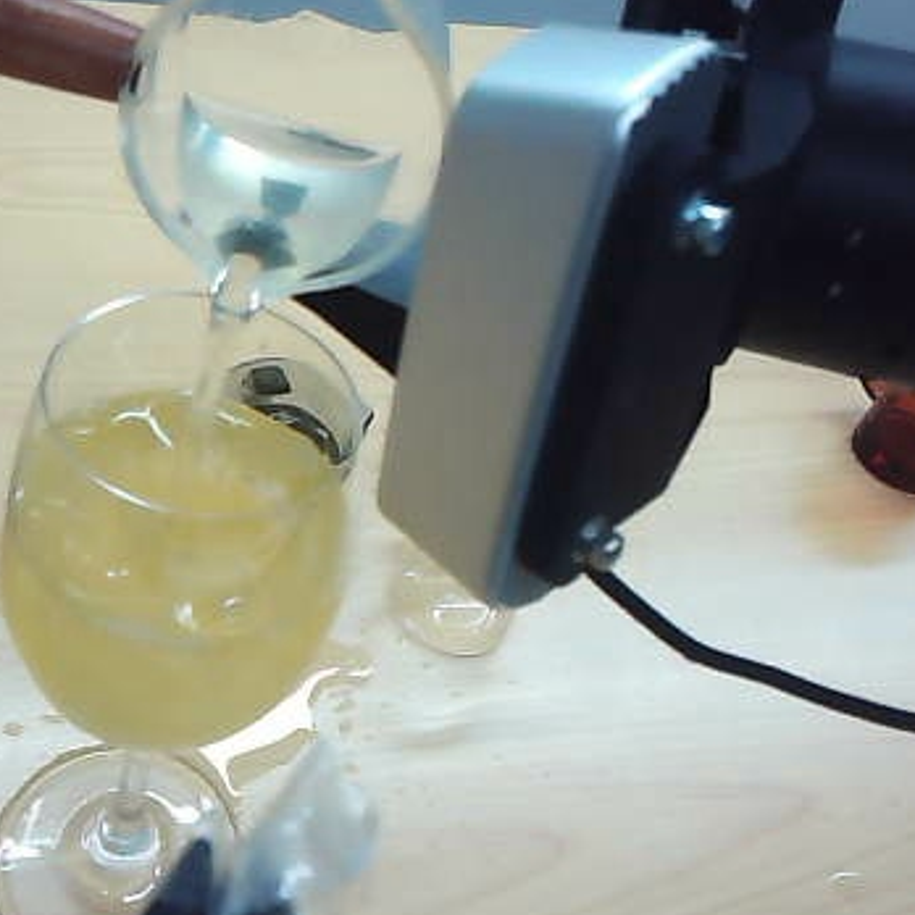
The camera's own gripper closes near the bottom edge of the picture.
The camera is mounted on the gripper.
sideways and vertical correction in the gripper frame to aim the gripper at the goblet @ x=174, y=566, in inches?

Shift 1.0 in left and 2.6 in down.

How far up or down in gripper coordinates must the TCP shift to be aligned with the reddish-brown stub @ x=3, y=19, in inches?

Move 1.4 in up.

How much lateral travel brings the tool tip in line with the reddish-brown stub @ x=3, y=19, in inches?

2.1 in left.

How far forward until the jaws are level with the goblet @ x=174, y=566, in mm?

Close to 130 mm.

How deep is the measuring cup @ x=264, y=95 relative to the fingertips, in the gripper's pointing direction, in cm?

Looks like 14.8 cm.

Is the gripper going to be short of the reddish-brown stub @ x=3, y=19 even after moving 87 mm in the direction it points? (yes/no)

yes

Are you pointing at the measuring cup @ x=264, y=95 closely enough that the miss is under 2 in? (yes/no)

yes

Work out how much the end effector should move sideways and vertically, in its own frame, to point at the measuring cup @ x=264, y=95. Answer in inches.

Go 0.2 in left and 1.0 in up.

